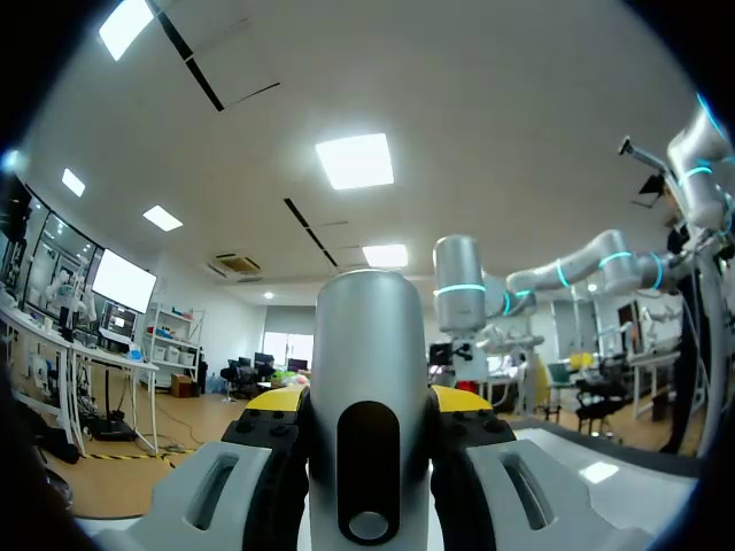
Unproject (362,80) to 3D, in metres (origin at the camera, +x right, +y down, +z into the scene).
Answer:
(-0.075, -1.379, 1.217)

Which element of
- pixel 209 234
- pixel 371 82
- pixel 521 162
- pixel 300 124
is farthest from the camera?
pixel 209 234

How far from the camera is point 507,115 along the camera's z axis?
1.33 metres

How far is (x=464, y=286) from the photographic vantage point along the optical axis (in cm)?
43.0

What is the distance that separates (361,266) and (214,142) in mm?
2918

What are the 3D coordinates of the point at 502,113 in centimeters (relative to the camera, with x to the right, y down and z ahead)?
(98.8, -131.5, 132.2)

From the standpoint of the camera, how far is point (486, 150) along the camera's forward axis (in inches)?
67.84

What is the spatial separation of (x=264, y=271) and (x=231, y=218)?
1.72 meters

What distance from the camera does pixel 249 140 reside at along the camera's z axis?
5.340ft

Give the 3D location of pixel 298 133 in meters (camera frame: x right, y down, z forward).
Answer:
(-0.613, -1.227, 1.635)

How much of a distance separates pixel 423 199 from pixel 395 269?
1756mm

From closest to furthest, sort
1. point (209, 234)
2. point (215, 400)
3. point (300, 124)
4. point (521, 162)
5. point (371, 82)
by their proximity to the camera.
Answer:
point (371, 82) → point (300, 124) → point (521, 162) → point (209, 234) → point (215, 400)

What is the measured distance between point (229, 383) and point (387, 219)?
4.76 metres

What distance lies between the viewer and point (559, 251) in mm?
3085

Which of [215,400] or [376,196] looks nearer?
[376,196]

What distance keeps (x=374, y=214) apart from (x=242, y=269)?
2.92 metres

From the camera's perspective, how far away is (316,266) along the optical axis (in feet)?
13.34

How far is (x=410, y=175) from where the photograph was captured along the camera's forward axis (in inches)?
83.23

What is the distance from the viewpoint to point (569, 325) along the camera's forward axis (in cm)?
419.3

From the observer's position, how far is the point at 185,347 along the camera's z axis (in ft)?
11.95

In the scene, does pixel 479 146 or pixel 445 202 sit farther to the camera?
pixel 445 202

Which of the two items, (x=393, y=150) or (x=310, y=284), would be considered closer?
(x=393, y=150)

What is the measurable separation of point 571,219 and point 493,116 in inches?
78.60
